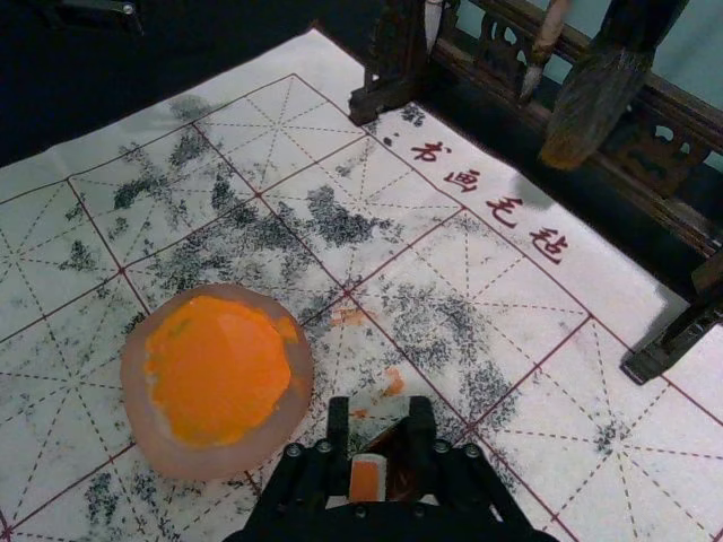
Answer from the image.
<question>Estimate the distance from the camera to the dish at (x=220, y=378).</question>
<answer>Roughly 22.0 centimeters from the viewpoint.</answer>
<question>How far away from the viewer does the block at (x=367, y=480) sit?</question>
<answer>13.1 centimeters.</answer>
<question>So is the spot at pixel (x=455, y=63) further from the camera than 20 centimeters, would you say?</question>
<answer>Yes</answer>
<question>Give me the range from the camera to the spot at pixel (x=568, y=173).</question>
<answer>Its depth is about 30.7 centimeters.</answer>
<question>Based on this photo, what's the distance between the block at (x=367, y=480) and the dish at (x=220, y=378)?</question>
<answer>They're about 11.4 centimeters apart.</answer>
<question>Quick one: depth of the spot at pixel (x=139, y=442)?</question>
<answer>Close to 20.9 centimeters.</answer>
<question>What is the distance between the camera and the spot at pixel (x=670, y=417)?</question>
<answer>22.0 centimeters from the camera.</answer>
